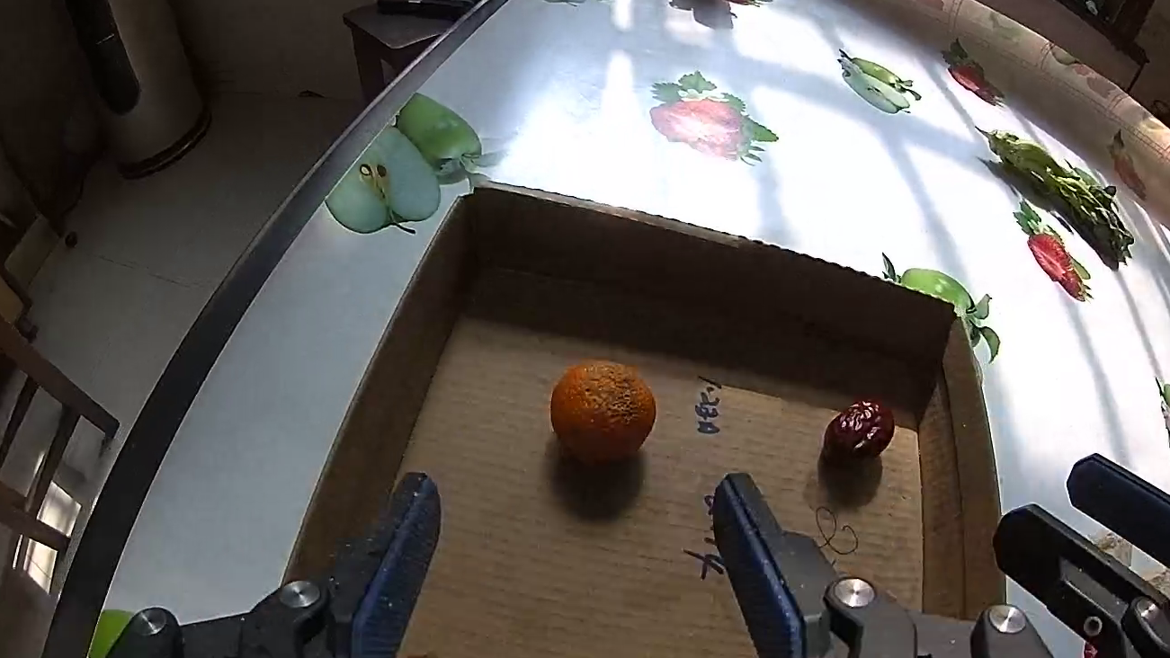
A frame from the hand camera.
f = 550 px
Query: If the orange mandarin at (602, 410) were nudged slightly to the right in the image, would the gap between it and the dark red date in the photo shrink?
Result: yes
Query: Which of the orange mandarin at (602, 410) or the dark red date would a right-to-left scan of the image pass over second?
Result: the orange mandarin
